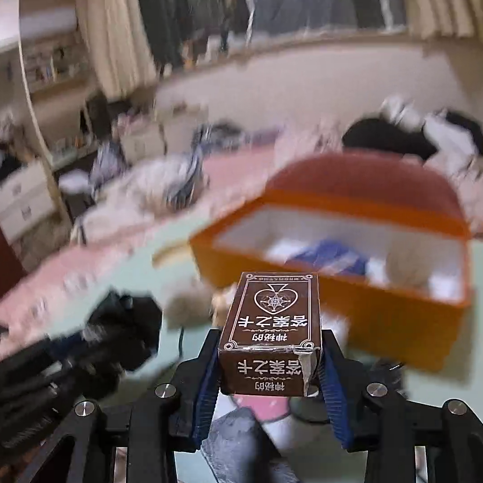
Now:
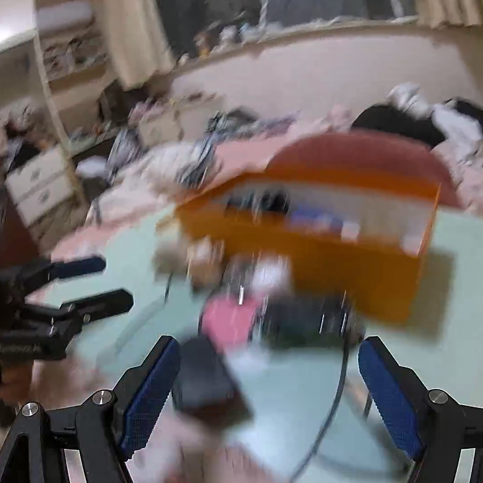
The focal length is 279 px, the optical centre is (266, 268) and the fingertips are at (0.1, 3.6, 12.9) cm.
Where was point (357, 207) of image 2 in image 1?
[378, 242]
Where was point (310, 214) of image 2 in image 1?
[331, 251]
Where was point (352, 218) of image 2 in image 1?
[376, 256]
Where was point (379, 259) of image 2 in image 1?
[419, 307]
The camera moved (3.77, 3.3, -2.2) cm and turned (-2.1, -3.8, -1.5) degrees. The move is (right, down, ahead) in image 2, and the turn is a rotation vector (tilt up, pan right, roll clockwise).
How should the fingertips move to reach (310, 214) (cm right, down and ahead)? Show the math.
Same point in image 1: (331, 251)
Lens distortion: small
With the camera's turn undone = (331, 251) rotated by (2.1, 3.8, 1.5) degrees = (352, 242)
Shift in x = 352 − 310 = 42 px
Pixels from centre = 352 − 266 = 86 px
Depth = (focal length × move right − pixels from centre × move ahead) / shift = (279 × 3.77 − 86 × (-2.2)) / 42 = (1051.83 − (-189.2)) / 42 = 1241.03 / 42 = 29.5 cm
Right of the camera = (x − centre x) × depth / focal length = (310 − 266) × 29.5 / 279 = 4.7 cm
Down from the camera = (y − centre y) × depth / focal length = (214 − 268) × 29.5 / 279 = -5.7 cm
Offset = (right, down, depth) − fingertips = (4.7, -5.7, 29.5) − (0.1, 3.6, 12.9) = (4.6, -9.3, 16.6) cm
Would the fingertips close on that exact spot? no
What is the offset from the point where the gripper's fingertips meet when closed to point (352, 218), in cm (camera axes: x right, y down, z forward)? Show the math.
Same point in image 1: (376, 256)
Lens distortion: small
With the camera's turn undone = (376, 256) rotated by (2.1, 3.8, 1.5) degrees = (399, 248)
Shift in x = 399 − 352 = 47 px
Pixels from centre = 399 − 266 = 133 px
Depth = (focal length × move right − pixels from centre × move ahead) / shift = (279 × 3.77 − 133 × (-2.2)) / 47 = (1051.83 − (-292.6)) / 47 = 1344.43 / 47 = 28.6 cm
Right of the camera ≈ 9.2 cm
Down from the camera ≈ -5.4 cm
Offset = (right, down, depth) − fingertips = (9.2, -5.4, 28.6) − (0.1, 3.6, 12.9) = (9.1, -9.0, 15.7) cm
Would the fingertips close on that exact spot? no
